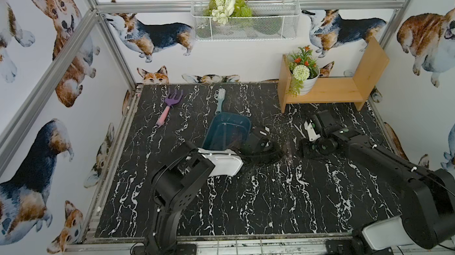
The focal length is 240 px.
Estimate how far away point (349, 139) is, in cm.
61.9
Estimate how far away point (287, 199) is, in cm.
86.6
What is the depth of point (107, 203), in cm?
86.6
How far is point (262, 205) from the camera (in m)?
0.859
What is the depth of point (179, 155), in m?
0.544
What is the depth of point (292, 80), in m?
0.988
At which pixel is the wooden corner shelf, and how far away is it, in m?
(356, 89), 1.116 m
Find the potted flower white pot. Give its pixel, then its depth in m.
(304, 70), 0.958 m
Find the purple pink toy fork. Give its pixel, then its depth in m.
(169, 100), 1.171 m
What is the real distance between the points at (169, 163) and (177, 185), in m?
0.055
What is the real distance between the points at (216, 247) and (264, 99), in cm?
66.2
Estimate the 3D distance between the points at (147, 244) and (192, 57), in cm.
77.2
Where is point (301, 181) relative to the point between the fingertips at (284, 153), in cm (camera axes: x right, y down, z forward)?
6.3, 9.9, -1.6
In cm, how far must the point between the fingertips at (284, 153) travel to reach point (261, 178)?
12.9
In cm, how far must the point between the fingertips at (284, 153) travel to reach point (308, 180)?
13.2
